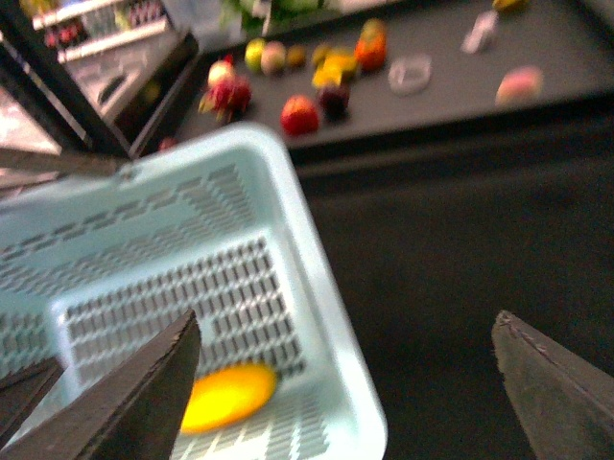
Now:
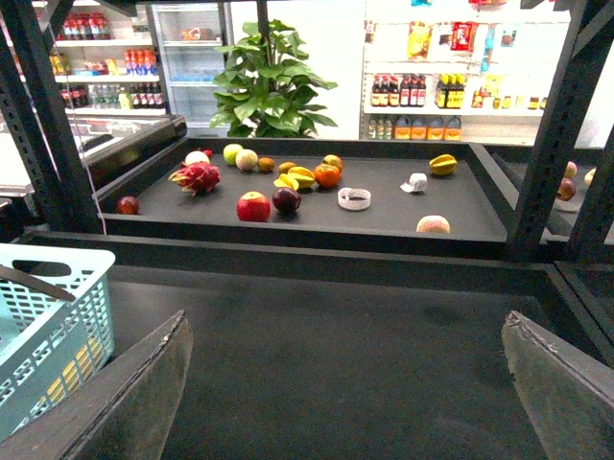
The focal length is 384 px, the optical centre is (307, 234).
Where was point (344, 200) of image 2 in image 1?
[399, 81]
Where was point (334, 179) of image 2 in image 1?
[379, 58]
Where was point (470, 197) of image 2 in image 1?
[555, 34]
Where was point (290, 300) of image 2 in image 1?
[368, 219]
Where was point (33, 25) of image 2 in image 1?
out of view
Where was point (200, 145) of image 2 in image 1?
[217, 55]
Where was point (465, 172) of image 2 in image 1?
[542, 2]
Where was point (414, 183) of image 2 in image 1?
[479, 34]
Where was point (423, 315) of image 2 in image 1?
[526, 205]
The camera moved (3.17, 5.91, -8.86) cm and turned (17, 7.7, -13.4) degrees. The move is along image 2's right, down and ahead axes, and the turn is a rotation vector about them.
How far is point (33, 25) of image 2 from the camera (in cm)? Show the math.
Same point in image 1: out of view, so can't triangulate
Estimated depth ≈ 75.6 cm
